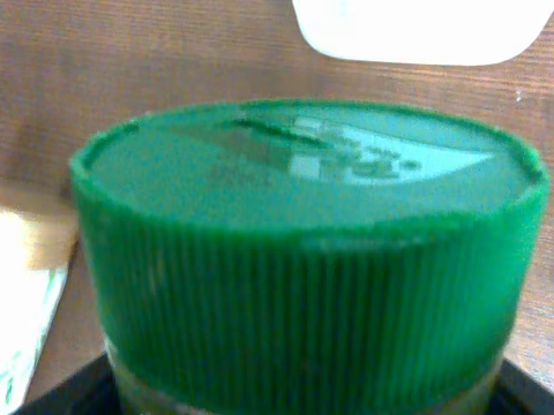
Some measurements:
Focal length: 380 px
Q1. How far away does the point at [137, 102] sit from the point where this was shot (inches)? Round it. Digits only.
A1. 8

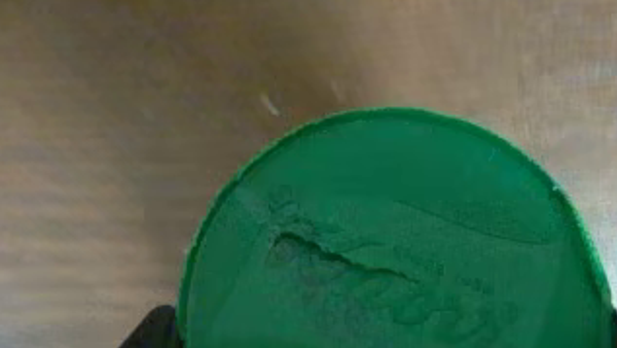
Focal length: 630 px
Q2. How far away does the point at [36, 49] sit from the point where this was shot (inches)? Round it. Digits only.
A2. 7

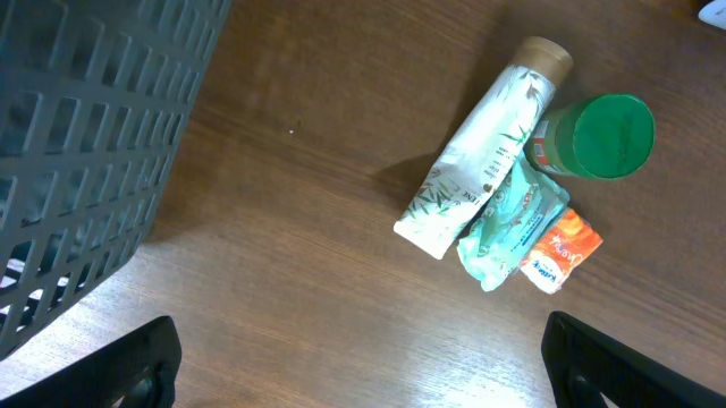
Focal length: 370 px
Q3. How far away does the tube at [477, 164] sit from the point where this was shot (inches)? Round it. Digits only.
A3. 13

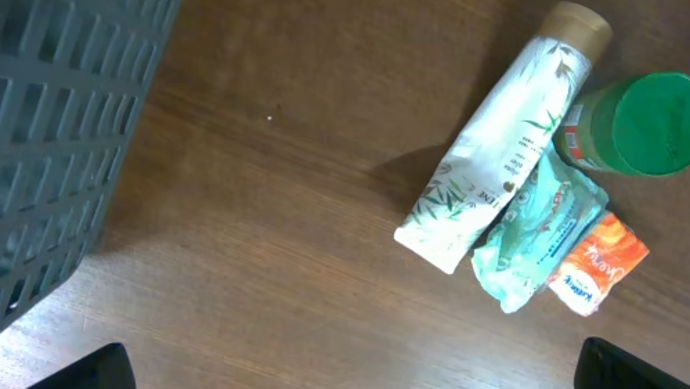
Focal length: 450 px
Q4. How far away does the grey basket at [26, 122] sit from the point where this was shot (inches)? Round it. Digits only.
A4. 8

